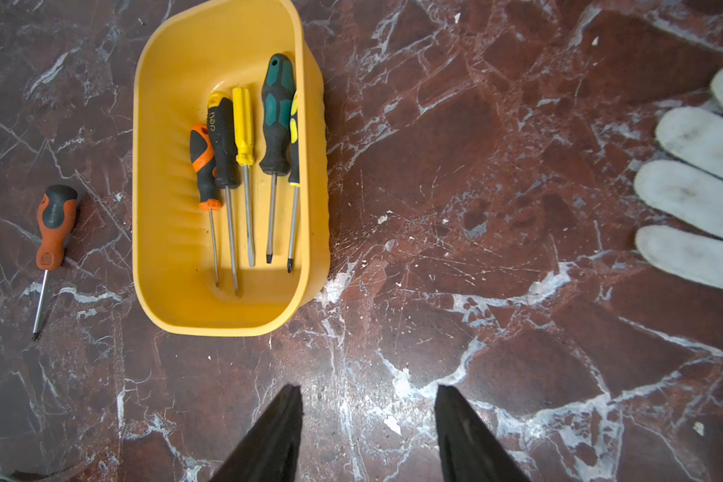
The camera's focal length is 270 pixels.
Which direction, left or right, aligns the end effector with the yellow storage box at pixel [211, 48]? left
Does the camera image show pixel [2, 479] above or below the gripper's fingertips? below
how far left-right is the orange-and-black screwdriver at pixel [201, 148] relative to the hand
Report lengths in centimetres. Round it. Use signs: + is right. -17
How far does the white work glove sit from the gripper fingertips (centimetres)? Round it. 23
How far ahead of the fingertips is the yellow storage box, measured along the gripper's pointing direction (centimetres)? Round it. 24
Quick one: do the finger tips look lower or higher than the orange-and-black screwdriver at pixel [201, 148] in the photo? lower
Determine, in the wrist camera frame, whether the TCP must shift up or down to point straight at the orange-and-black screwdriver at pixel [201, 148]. up
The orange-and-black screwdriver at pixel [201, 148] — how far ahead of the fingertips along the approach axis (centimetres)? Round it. 21
